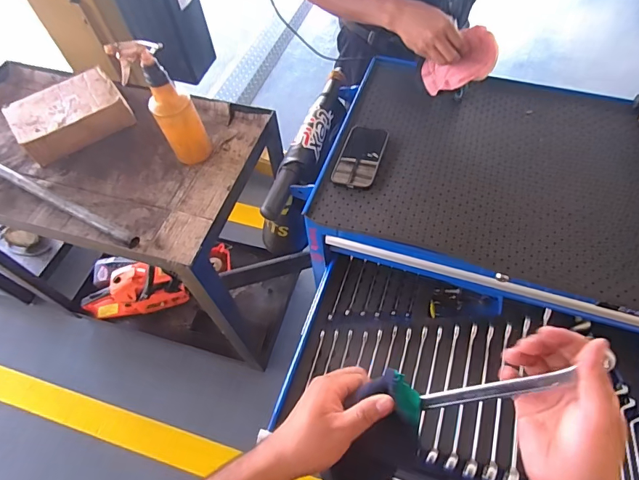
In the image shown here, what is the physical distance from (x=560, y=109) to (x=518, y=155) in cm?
18.1

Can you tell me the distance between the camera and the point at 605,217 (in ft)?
2.115

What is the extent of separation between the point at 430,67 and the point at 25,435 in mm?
1793

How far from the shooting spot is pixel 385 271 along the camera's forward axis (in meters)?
0.792

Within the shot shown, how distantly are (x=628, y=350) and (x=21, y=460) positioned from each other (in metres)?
1.860

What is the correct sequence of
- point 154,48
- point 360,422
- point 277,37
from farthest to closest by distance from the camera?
point 277,37, point 154,48, point 360,422

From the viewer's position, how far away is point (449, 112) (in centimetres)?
79.9

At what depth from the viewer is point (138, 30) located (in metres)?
1.260

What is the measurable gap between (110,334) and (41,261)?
482mm

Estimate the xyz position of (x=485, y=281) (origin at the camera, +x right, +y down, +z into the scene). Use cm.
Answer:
(27.3, 6.8, 65.0)

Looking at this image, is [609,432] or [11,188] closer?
[609,432]

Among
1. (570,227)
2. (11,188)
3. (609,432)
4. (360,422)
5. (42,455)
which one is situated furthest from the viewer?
(42,455)

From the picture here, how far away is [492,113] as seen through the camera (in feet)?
2.621

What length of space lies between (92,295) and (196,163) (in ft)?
3.055

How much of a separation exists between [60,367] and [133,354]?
0.267 metres

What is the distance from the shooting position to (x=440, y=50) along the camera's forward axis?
76.1 centimetres

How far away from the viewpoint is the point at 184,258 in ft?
2.758

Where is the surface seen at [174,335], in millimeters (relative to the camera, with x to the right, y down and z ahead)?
(-557, 371, 1603)

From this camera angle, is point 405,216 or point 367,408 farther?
point 405,216

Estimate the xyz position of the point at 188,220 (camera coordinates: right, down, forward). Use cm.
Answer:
(-28.1, -4.2, 88.7)

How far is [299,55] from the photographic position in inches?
100.35

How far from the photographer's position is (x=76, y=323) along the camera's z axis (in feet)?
5.402

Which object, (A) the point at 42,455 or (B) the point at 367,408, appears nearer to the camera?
(B) the point at 367,408
